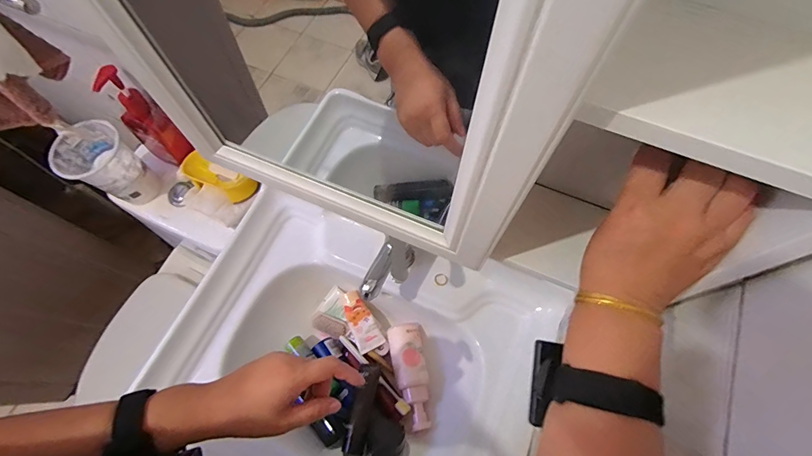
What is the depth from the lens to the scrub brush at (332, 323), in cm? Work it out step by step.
Opposite edges: (312, 320), (347, 332)
Physical size across the view ≈ 7.4 cm
Apparent size = sqrt((347 - 312)^2 + (332 - 320)^2) = 37 px
Focal length ≈ 390 px
Distance = focal length * physical size / apparent size = 390 * 7.4 / 37 = 78.0 cm
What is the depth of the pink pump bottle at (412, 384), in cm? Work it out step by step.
Opposite edges: (404, 323), (421, 430)
Physical size across the view ≈ 20.0 cm
Apparent size = sqrt((421 - 404)^2 + (430 - 323)^2) = 108 px
Distance = focal length * physical size / apparent size = 390 * 20.0 / 108 = 72.2 cm
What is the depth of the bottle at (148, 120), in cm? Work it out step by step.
Opposite edges: (96, 70), (184, 158)
Physical size across the view ≈ 23.3 cm
Apparent size = sqrt((184 - 96)^2 + (158 - 70)^2) = 124 px
Distance = focal length * physical size / apparent size = 390 * 23.3 / 124 = 73.3 cm
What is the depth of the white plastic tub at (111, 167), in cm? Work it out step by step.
Opposite edges: (50, 148), (161, 189)
Physical size across the view ≈ 22.5 cm
Apparent size = sqrt((161 - 50)^2 + (189 - 148)^2) = 118 px
Distance = focal length * physical size / apparent size = 390 * 22.5 / 118 = 74.4 cm
